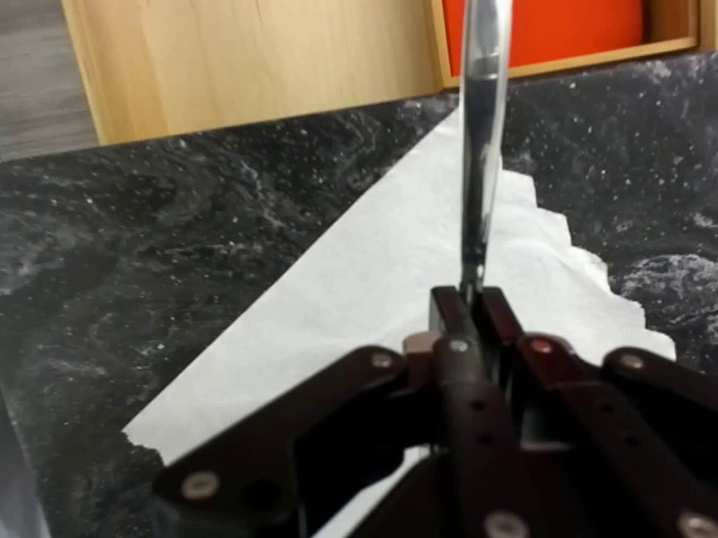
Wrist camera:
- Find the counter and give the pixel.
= 636,149
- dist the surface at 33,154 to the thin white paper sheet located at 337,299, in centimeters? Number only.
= 113.5
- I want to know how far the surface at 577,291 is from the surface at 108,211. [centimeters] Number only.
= 23.6
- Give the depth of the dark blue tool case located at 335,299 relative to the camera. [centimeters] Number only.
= Not in the image
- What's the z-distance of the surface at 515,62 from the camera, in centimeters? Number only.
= 36.5
